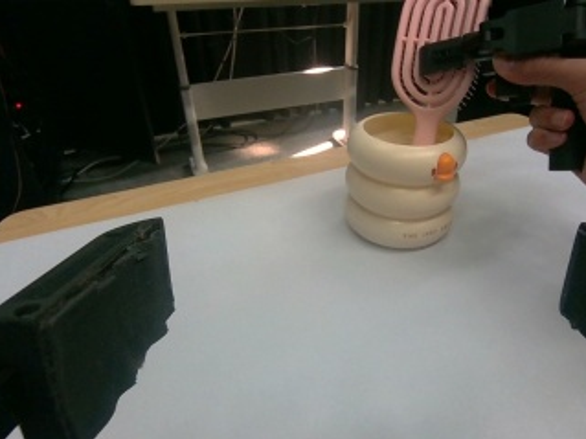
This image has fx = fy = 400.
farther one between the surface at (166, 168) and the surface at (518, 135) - the surface at (166, 168)
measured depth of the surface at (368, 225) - 35.0 cm
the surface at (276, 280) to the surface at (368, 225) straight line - 9.4 cm
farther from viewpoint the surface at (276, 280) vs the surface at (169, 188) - the surface at (169, 188)
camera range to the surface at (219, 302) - 31.0 cm
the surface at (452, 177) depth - 30.4 cm
